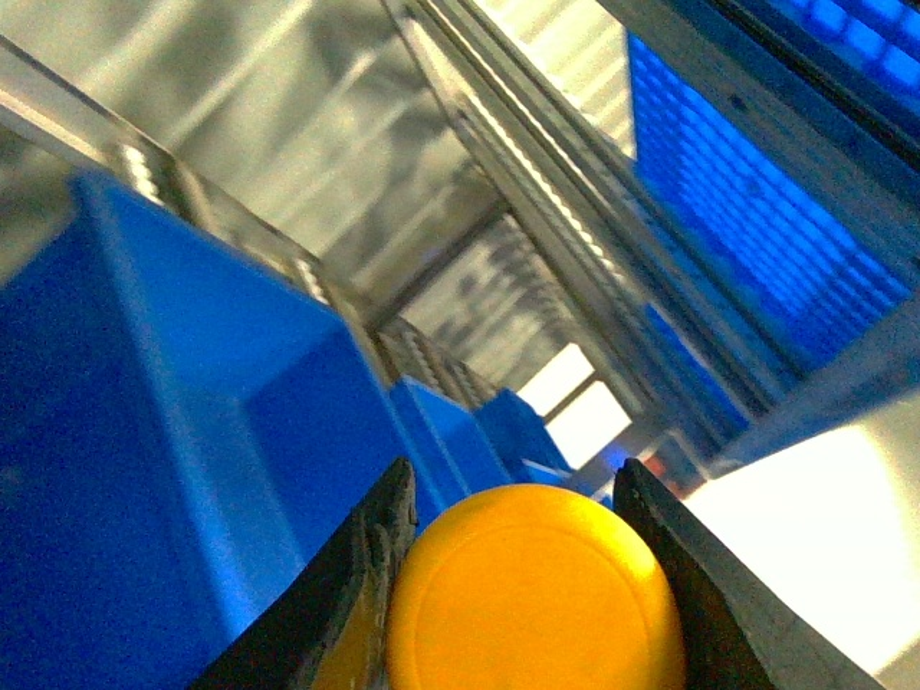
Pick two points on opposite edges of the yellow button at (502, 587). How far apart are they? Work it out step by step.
True span ≈ 3.6 cm
Opposite edges: (396, 587), (669, 587)
Span in the image = 669 - 396 = 273 px
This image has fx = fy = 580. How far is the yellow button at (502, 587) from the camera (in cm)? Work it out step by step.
Depth = focal length * true span / span in the image = 580 * 3.6 / 273 = 7.6 cm
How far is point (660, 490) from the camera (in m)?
0.087
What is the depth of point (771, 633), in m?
0.062
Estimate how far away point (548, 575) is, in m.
0.073
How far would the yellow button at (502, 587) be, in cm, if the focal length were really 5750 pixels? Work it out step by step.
Depth = focal length * true span / span in the image = 5750 * 3.6 / 273 = 75.8 cm
